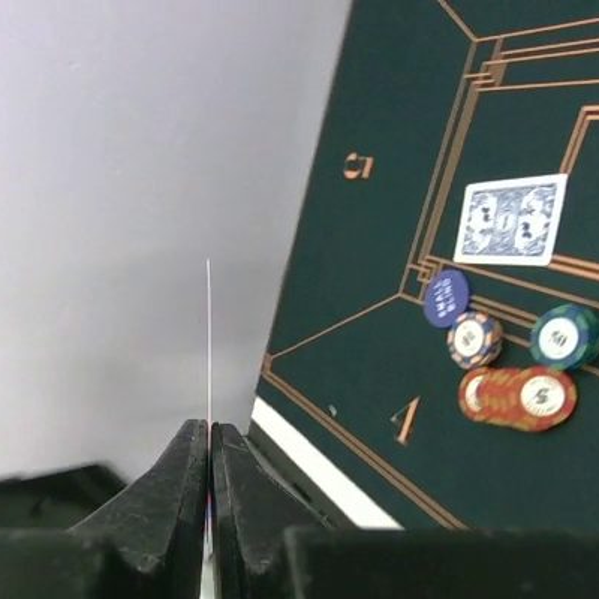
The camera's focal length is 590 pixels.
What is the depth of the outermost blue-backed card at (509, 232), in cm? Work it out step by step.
Physical size ≈ 6.4 cm
Edges: (508, 263), (512, 179)
Apparent size = √((512 − 508)² + (263 − 179)²) = 84 px
Distance from the camera = focal length × physical size ÷ apparent size = 590 × 6.4 ÷ 84 = 45.0 cm
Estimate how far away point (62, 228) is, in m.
0.659
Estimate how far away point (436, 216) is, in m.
0.511
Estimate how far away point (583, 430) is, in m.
0.377
